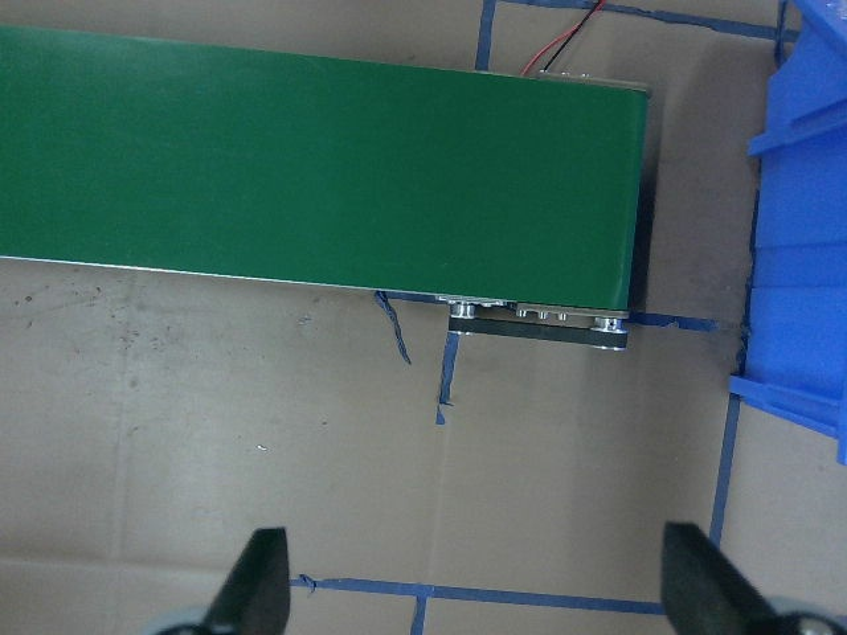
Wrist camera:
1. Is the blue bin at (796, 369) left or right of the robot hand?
right
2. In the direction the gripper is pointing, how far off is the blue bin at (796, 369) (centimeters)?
27.1
